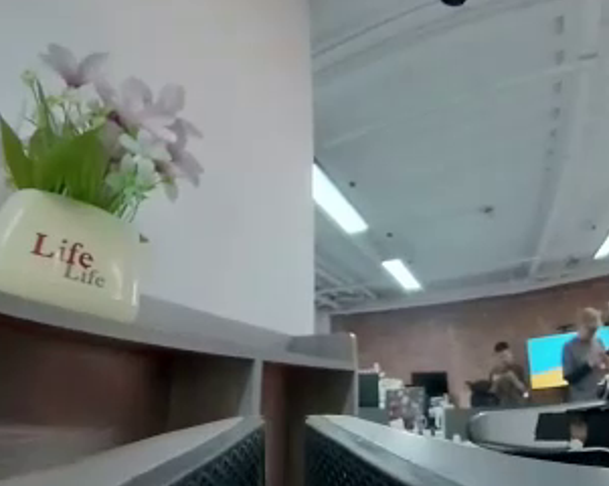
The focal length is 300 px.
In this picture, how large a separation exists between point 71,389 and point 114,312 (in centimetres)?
13.6

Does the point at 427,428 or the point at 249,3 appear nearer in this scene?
the point at 249,3

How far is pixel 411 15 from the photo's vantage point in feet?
4.642

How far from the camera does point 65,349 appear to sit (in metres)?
0.228

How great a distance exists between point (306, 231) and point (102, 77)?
0.573 metres

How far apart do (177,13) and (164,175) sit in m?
0.441

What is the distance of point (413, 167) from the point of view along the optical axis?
2551 millimetres

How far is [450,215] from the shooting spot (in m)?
3.205

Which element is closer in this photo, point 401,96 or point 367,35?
point 367,35

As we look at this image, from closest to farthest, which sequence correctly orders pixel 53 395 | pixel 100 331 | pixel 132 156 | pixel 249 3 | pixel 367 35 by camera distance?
1. pixel 100 331
2. pixel 132 156
3. pixel 53 395
4. pixel 249 3
5. pixel 367 35

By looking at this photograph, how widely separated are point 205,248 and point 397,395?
2.585 metres

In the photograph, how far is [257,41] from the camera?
2.408ft

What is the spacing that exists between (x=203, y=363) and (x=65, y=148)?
0.250 meters

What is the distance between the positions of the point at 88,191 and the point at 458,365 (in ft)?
17.124

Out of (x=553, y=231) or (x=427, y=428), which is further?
(x=553, y=231)

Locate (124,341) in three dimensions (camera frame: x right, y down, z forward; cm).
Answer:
(-12.6, 6.8, 18.6)

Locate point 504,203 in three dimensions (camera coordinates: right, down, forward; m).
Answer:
(2.104, -0.438, 2.944)

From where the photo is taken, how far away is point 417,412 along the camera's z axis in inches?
91.88

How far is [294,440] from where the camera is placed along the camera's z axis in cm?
46.8

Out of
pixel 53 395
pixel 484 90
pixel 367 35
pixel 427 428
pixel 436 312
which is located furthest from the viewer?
pixel 436 312

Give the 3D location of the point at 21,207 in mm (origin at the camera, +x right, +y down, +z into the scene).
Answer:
(-184, -27, 153)

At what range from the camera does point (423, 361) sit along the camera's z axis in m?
4.598

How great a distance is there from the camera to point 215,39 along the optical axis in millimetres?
567
